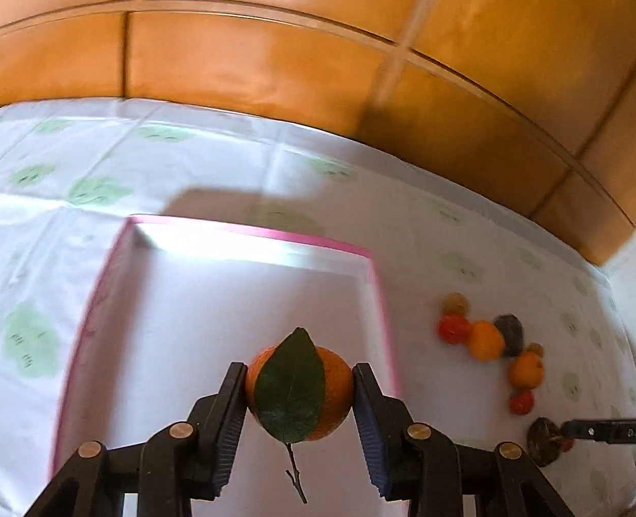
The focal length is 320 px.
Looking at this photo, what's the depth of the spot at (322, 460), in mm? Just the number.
159
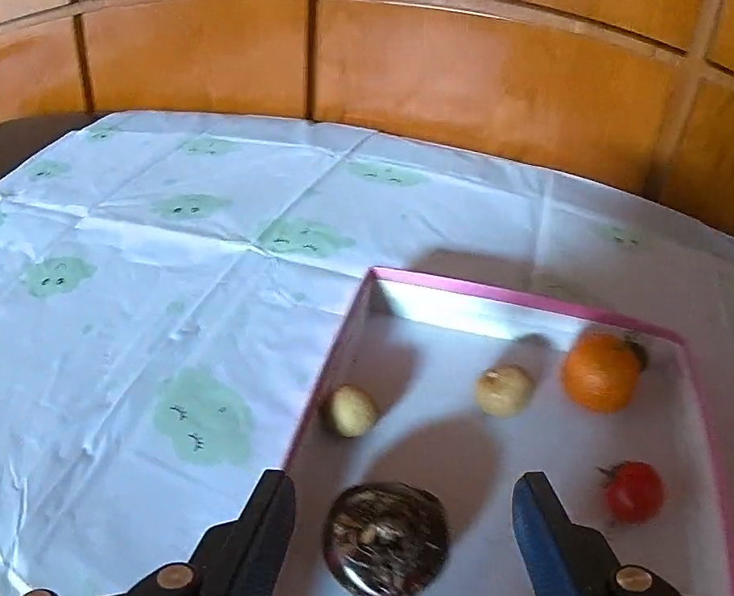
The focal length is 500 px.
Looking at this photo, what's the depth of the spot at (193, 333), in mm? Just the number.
272
